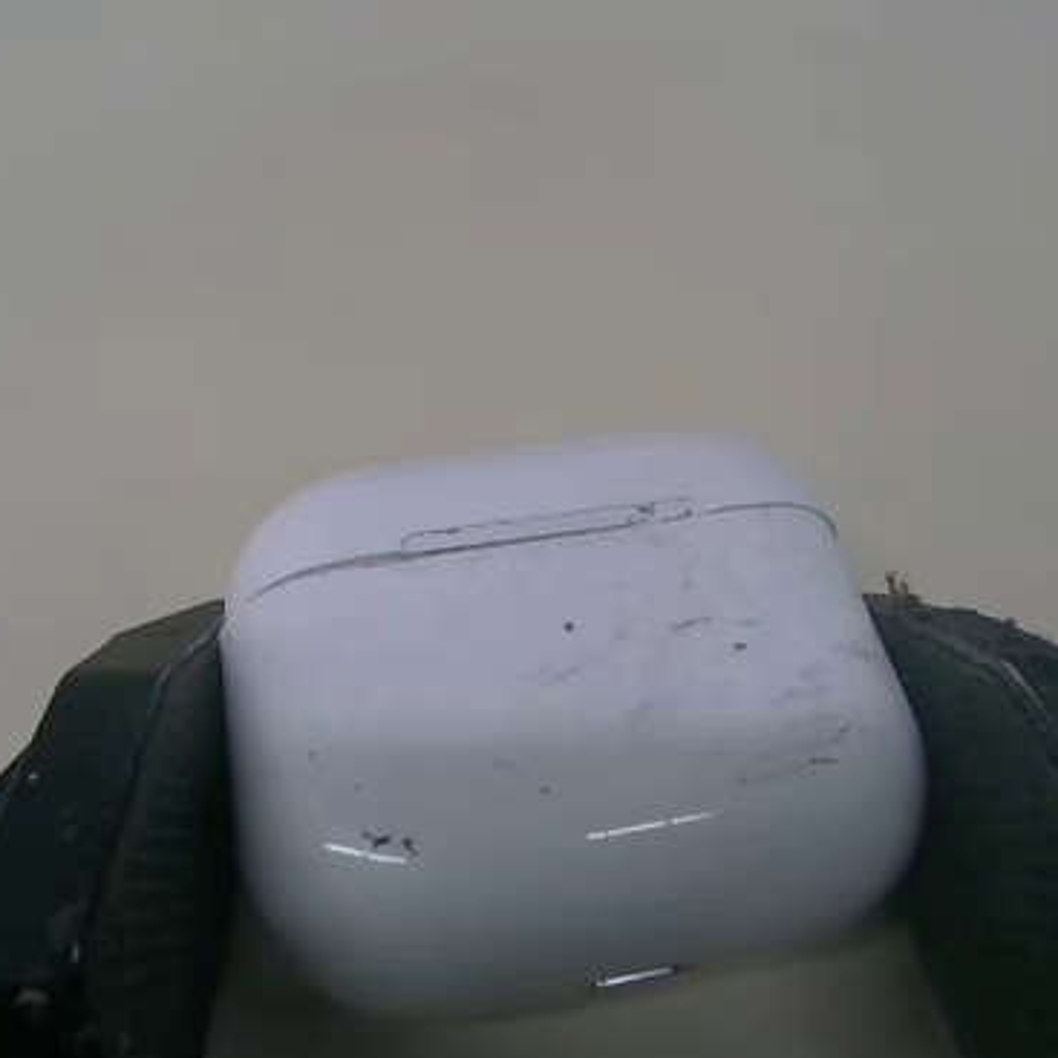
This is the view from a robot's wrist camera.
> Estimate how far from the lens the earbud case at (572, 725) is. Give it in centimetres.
7.8 cm.
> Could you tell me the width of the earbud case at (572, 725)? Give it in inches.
1.9 in.
